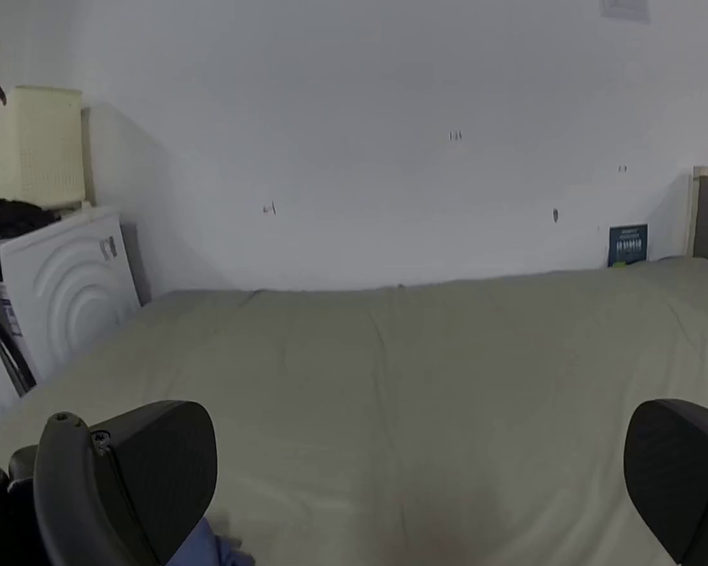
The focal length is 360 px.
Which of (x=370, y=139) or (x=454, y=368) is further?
(x=370, y=139)

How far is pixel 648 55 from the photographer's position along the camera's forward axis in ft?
2.641

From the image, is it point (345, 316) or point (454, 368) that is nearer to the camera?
point (454, 368)

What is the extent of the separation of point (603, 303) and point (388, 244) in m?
0.695

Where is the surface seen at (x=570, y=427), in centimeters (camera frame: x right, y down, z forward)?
(32.5, 24.2, 48.0)

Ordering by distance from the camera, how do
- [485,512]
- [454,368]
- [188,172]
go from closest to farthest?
[485,512]
[454,368]
[188,172]

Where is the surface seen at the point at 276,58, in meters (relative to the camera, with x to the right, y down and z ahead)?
(-0.286, -0.723, 1.039)

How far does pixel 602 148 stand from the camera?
0.970 m

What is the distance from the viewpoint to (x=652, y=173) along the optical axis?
95.9cm

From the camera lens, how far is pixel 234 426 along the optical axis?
0.608 metres

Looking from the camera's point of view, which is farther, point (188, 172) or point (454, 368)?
point (188, 172)

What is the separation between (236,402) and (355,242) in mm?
698

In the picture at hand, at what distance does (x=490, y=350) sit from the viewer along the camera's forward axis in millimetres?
733

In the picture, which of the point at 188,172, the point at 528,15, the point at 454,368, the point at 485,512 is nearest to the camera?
the point at 485,512

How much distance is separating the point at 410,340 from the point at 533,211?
0.648 metres

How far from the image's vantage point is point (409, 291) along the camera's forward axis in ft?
3.628

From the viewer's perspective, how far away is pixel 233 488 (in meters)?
0.480

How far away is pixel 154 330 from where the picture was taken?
982 millimetres

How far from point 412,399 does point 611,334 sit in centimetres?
47.2

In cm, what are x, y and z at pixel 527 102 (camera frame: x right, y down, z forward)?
(54.6, -57.3, 96.6)

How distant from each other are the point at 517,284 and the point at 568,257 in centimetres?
29.0

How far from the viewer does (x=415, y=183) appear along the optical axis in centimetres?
111.7

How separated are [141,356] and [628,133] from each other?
1645 mm
